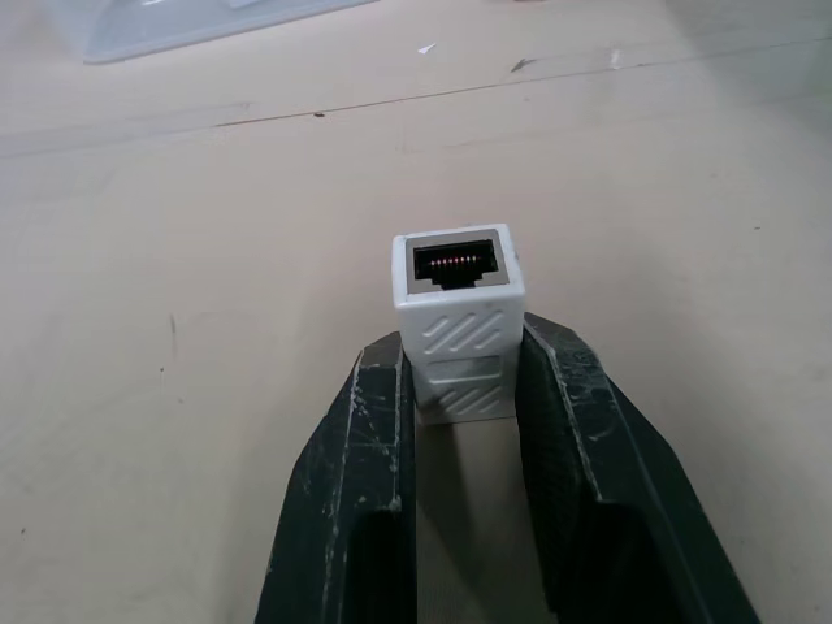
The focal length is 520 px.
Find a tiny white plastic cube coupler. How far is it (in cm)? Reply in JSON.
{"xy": [459, 323], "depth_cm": 8.2}
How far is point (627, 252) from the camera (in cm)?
12.3
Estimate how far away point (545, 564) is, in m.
0.07
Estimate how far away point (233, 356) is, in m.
0.12
